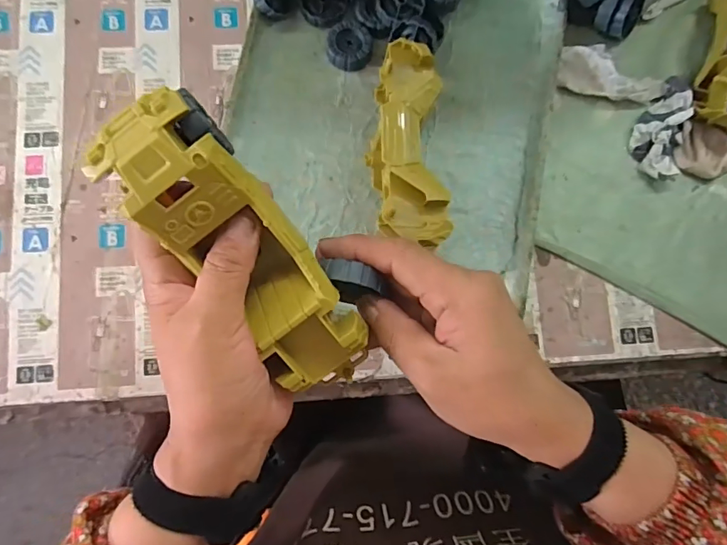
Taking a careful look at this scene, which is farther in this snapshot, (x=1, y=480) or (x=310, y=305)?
(x=1, y=480)

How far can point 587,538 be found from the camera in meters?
0.280

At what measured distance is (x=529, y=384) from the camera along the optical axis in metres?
0.233

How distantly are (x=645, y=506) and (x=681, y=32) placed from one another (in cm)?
41.5

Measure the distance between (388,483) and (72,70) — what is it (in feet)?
1.399

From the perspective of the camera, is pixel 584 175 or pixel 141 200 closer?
pixel 141 200

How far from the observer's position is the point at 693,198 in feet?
1.338

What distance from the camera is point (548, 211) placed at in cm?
40.6

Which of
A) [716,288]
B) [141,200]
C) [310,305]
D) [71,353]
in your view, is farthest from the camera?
[716,288]

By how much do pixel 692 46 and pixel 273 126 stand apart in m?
0.378

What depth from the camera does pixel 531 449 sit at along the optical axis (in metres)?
0.242

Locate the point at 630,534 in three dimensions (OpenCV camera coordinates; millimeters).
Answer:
(146, 144, 259)

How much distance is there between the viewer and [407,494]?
1.148ft

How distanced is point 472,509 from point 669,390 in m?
0.943

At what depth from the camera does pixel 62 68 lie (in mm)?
405

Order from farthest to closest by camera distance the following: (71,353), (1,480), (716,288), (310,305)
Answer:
(1,480) → (716,288) → (71,353) → (310,305)

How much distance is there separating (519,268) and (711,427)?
16.1cm

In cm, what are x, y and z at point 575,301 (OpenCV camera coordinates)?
(17.5, 2.4, 39.5)

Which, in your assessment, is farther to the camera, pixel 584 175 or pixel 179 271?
pixel 584 175

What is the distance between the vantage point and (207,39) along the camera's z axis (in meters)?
0.417

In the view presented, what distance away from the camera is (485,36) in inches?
16.66

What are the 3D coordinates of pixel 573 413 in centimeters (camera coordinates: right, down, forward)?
(10.8, 7.3, 24.5)

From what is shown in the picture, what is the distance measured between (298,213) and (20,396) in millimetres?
255
